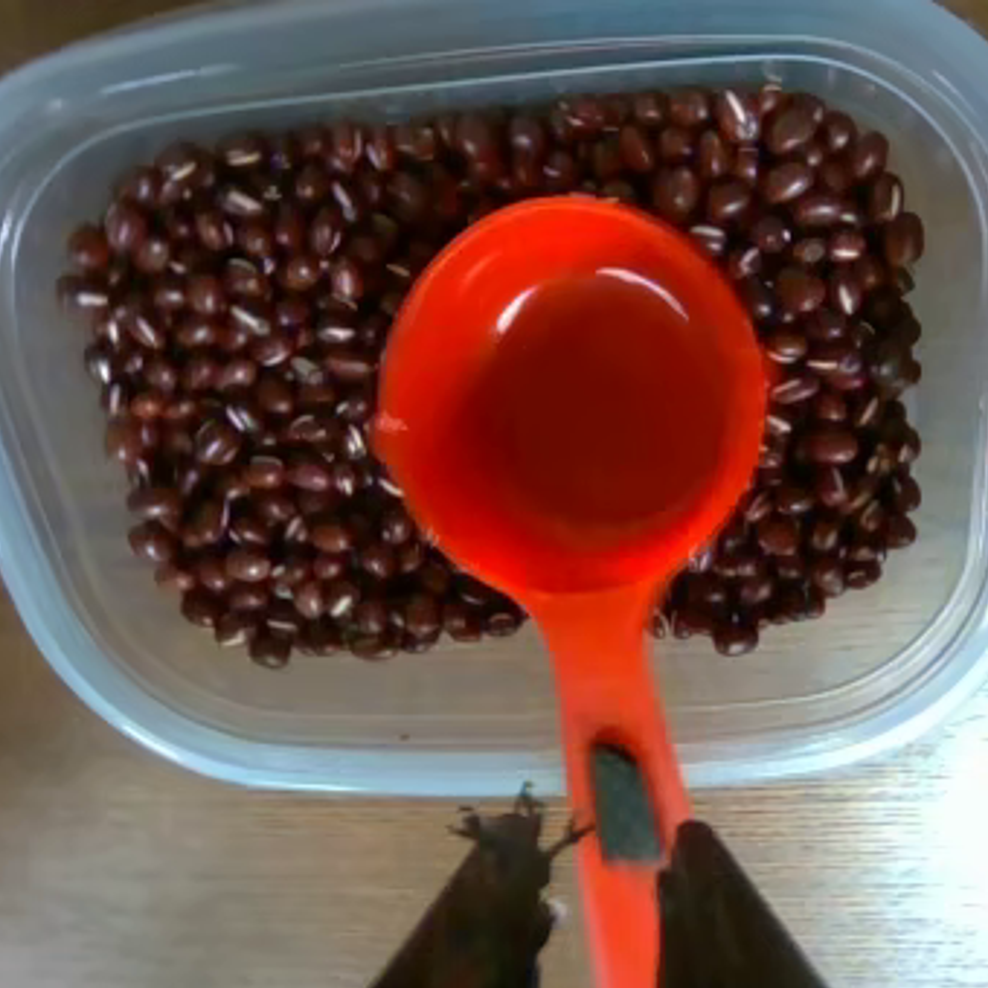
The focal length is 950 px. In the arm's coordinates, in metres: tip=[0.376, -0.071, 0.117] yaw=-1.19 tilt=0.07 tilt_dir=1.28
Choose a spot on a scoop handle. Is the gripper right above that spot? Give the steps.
Scoop handle: at (602, 684)
Spot straight below the gripper: (631, 625)
Gap right in the picture ≈ -0.003 m
Gap up in the picture ≈ -0.008 m
Picture right, in the arm's axes = (cos(yaw), sin(yaw)) = (cos(-1.19), sin(-1.19)) = (0.372, -0.928)
Picture up, in the arm's axes = (-sin(yaw), cos(yaw)) = (0.928, 0.372)
Move = gap right × picture right + gap up × picture up = -0.003 × (0.372, -0.928) + (-0.008) × (0.928, 0.372) = (-0.009, 0.000) m
Goal = tip + move = (0.376, -0.071) + (-0.009, 0.000) = (0.367, -0.071) m
Length of the move = √((-0.009)² + 0.000²) = 0.009 m
Lined up (within 0.02 m)? 0.009 < 0.02, so yes
